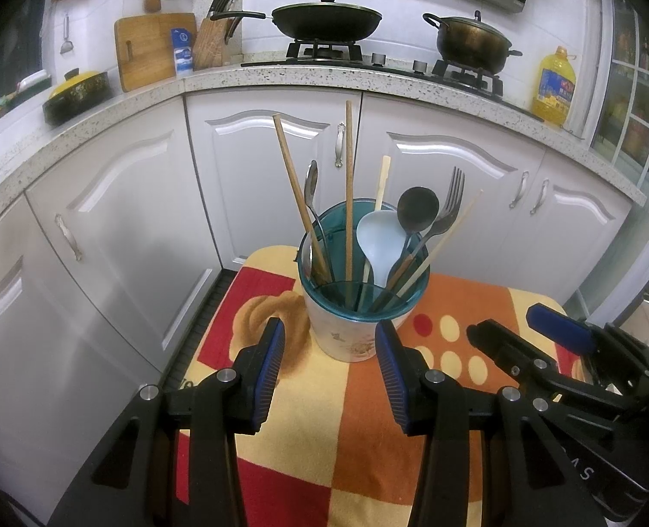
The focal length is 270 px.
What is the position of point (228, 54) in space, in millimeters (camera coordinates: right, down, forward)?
(-373, -805, 737)

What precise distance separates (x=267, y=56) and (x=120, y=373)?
48.62 inches

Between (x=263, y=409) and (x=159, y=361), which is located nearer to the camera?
(x=263, y=409)

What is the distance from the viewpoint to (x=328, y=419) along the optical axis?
243mm

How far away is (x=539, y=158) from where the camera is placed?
1.402ft

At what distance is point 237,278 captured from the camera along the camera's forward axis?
375 mm

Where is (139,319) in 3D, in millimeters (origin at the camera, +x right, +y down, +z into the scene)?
(-481, 144, 554)

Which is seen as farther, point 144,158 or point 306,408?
point 144,158

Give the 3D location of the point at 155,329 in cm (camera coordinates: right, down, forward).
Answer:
(-48.1, 18.6, 62.5)

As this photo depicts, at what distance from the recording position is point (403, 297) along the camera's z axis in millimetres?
231

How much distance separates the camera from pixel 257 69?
436 mm

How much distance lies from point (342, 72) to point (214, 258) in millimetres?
748

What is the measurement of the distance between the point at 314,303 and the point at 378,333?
4.30 inches

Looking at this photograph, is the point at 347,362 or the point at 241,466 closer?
the point at 241,466

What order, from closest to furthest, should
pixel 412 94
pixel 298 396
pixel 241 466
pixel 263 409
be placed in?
pixel 263 409
pixel 241 466
pixel 298 396
pixel 412 94

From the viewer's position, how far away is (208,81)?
46.5cm

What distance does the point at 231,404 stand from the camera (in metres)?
0.070

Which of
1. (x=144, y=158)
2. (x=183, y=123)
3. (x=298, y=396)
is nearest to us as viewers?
(x=298, y=396)

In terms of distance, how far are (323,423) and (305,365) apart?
7.1 cm

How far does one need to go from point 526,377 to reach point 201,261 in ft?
2.964

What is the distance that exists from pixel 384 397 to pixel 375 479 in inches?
3.74

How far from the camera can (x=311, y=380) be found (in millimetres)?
274

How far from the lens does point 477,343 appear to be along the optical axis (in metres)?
0.123
